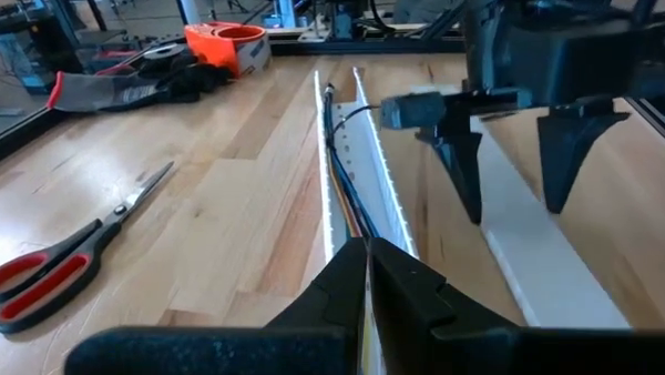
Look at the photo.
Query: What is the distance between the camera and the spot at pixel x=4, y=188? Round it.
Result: It's roughly 38 centimetres from the lens.
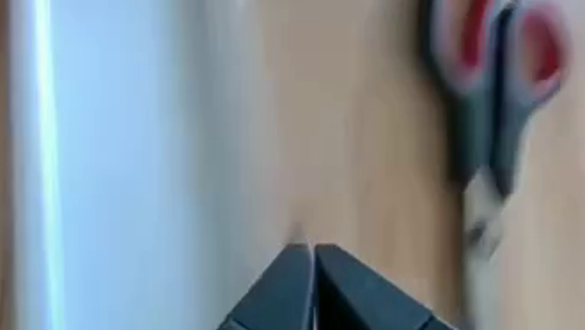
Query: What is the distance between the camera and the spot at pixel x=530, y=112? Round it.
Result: It's roughly 22 centimetres from the lens.
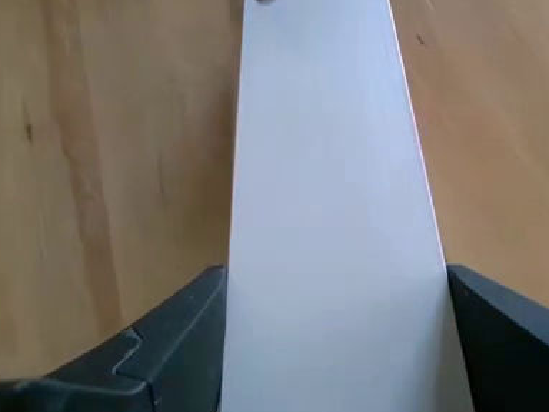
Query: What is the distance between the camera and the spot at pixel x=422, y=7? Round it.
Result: It's roughly 23 centimetres from the lens.
